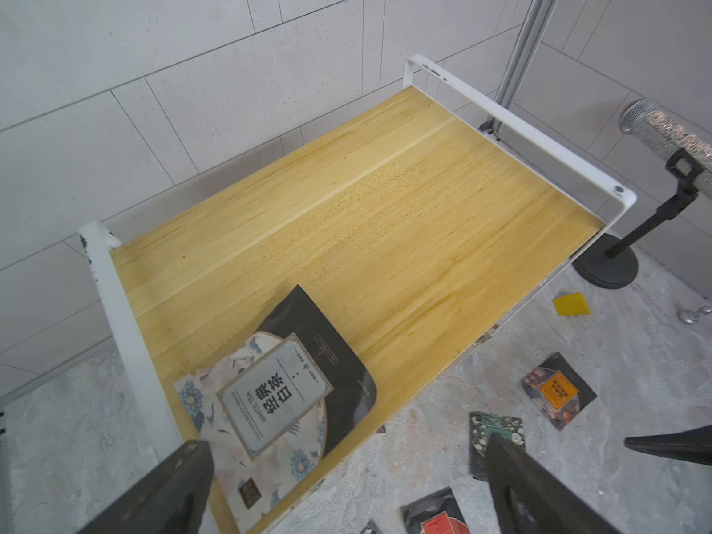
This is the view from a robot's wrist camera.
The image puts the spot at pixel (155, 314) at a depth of 177 millimetres.
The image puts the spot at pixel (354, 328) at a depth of 171 millimetres.
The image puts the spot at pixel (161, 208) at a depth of 469 millimetres.
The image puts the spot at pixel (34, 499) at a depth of 392 millimetres.
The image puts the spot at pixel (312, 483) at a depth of 132 millimetres.
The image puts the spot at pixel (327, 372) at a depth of 151 millimetres.
